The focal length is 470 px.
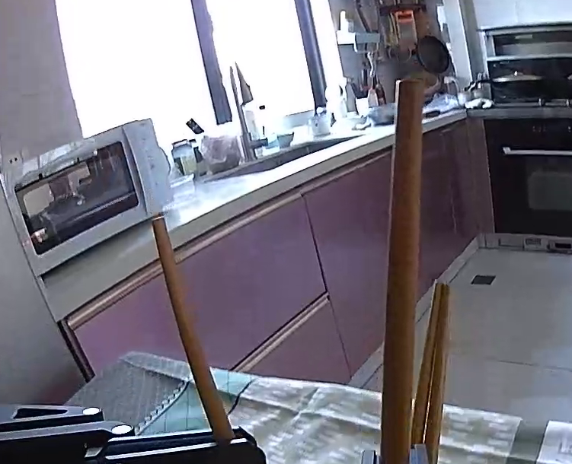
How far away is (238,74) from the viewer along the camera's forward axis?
1575 millimetres

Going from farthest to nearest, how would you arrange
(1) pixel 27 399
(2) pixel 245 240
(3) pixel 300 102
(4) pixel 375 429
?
(3) pixel 300 102
(2) pixel 245 240
(1) pixel 27 399
(4) pixel 375 429

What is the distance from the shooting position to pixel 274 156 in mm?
1808

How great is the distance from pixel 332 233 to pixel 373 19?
5.738 ft

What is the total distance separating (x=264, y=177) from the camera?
1327 millimetres

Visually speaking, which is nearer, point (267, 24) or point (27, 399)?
point (27, 399)

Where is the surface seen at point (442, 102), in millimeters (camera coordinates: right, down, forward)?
(794, -729, 2364)

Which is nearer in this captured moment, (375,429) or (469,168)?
(375,429)

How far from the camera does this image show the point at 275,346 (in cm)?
119.7

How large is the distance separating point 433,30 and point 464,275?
162.0cm

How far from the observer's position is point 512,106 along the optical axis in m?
2.114

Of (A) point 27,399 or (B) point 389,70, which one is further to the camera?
(B) point 389,70

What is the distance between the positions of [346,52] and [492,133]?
88.3 cm

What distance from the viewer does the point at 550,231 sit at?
2.177 metres

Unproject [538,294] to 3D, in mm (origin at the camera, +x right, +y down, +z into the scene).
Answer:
(1109, 244, 1842)

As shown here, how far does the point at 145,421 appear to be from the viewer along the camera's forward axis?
473 mm

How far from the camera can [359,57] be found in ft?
8.069

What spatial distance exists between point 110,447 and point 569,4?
115.60 inches

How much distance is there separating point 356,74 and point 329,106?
0.753ft

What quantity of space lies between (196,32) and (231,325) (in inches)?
54.27

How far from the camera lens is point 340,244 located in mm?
1453

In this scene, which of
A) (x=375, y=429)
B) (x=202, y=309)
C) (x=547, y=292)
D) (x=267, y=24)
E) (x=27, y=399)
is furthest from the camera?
(x=267, y=24)

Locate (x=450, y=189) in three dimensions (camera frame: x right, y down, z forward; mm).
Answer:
(784, -226, 2187)
